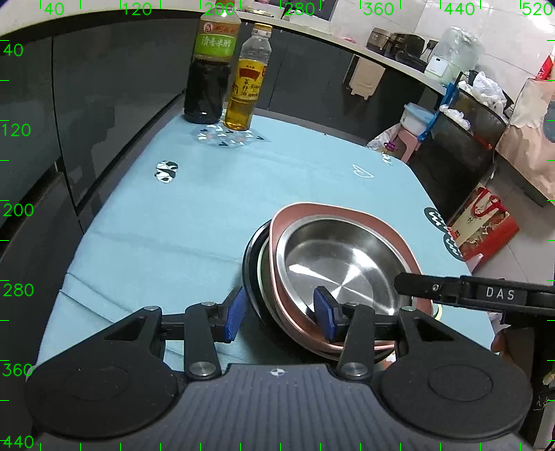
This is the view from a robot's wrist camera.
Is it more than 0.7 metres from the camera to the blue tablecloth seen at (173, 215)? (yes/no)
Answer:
No
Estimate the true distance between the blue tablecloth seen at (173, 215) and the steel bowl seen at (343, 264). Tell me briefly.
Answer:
roughly 0.203 metres
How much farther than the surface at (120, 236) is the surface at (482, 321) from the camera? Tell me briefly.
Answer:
Just about 0.061 metres.
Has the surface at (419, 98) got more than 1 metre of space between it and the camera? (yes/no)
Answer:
Yes
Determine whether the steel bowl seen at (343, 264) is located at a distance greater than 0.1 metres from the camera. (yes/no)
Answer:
Yes
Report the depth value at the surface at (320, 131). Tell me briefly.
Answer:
1.830 metres, roughly.
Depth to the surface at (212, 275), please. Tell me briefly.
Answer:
Maybe 0.253 metres.
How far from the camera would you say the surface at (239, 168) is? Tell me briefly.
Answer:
Around 0.394 metres.
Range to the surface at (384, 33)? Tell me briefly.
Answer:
About 1.441 metres.
